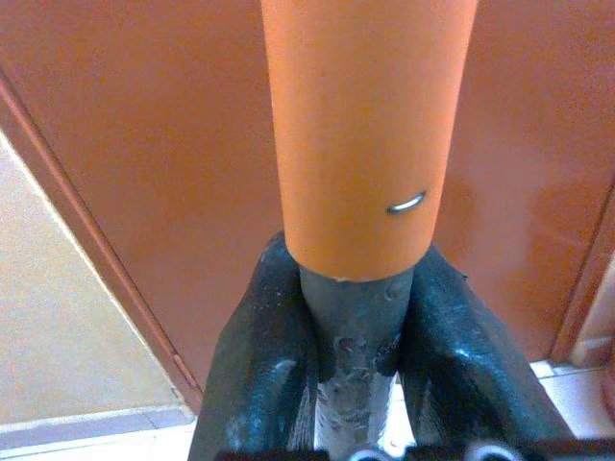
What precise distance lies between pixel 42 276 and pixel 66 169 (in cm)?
24.6

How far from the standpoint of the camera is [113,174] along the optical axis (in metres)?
0.548

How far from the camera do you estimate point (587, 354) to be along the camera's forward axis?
0.819m

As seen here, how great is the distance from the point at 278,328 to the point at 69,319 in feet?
2.782

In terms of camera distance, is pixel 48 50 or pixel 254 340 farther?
pixel 48 50

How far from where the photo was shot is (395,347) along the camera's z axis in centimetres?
7.3

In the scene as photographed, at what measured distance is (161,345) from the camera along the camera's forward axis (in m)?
0.780

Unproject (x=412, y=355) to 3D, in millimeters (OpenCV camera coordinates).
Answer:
(18, 22, 68)

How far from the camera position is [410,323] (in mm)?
70

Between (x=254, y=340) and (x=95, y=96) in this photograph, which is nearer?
(x=254, y=340)

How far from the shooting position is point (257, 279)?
7.2 cm

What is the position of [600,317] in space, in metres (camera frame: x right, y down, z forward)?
(0.579, 0.176, 0.780)

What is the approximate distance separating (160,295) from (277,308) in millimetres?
686

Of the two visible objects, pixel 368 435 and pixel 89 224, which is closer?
pixel 368 435

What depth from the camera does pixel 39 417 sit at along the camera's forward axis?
0.979m

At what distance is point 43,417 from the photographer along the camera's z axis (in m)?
0.978

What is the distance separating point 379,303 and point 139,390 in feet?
3.385

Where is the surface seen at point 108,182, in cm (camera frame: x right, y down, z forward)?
(-28.8, -6.6, 55.4)

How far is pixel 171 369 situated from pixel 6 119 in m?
0.562

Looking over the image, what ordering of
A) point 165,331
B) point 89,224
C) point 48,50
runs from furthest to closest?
point 165,331 → point 89,224 → point 48,50

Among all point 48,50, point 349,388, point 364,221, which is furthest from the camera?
point 48,50

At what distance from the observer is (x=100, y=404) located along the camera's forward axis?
0.963m

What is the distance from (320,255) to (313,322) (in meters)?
0.016
